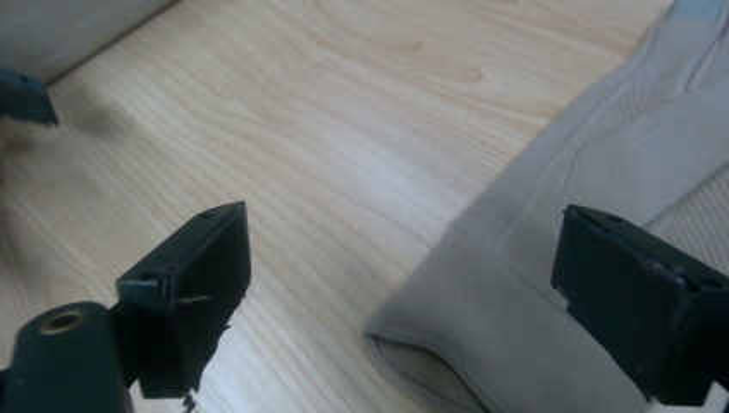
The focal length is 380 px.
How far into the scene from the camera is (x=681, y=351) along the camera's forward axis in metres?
0.064

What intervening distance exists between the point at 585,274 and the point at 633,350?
1.7 cm

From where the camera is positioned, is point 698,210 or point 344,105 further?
point 344,105

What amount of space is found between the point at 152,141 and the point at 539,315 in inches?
8.60

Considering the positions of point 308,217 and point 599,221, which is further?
point 308,217

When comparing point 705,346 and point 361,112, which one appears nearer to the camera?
point 705,346

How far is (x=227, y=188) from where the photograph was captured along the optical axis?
0.632 feet

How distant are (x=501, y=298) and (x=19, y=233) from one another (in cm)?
24.5

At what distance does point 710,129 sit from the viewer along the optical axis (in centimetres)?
16.8

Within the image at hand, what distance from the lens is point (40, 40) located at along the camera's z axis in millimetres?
233

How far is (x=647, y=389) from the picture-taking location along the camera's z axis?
0.069 metres

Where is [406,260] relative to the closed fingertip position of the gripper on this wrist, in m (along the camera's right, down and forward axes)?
(0.010, 0.017, 0.049)

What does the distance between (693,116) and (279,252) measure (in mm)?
202

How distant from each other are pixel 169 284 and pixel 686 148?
0.684 feet

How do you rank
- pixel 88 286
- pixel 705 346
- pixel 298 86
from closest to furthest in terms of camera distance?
pixel 705 346, pixel 88 286, pixel 298 86

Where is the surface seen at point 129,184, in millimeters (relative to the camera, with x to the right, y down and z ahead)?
(-128, -12, 203)

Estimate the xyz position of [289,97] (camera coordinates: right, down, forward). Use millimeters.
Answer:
(-43, -63, 216)

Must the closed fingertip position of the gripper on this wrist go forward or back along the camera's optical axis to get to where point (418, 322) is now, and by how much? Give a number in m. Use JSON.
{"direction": "forward", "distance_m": 0.035}

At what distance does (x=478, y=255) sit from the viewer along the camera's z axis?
0.517 feet

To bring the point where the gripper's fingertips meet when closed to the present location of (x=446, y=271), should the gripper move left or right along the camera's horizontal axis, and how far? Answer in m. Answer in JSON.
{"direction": "right", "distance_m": 0.026}

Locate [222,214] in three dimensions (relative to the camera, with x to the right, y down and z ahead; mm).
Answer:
(-33, 2, 87)

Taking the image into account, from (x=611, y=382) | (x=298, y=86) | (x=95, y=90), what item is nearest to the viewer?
(x=611, y=382)

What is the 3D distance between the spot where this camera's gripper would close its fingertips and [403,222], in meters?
0.058

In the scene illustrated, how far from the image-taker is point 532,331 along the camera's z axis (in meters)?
0.141

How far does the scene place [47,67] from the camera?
0.800ft

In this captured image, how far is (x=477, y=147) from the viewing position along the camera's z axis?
0.182m

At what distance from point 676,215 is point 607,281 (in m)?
0.109
